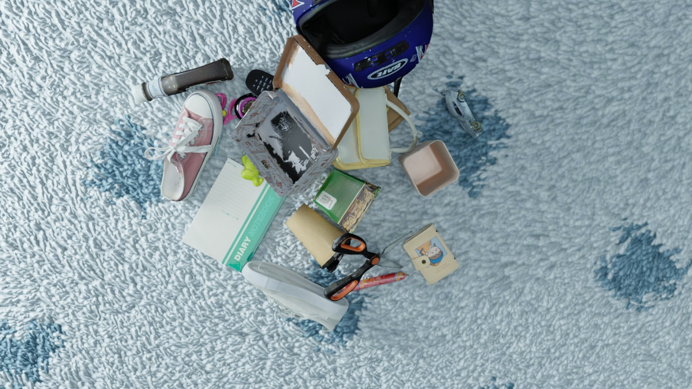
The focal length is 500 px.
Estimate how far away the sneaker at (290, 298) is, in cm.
106.1
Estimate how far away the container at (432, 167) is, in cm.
101.7
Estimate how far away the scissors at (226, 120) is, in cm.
103.5
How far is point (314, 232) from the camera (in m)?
0.996
